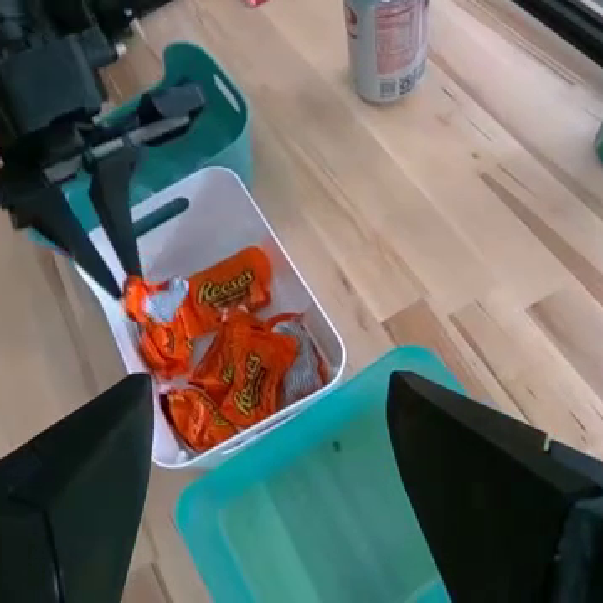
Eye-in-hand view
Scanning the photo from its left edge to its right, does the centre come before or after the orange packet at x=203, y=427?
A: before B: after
B
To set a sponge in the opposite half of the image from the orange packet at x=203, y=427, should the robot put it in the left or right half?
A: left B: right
B
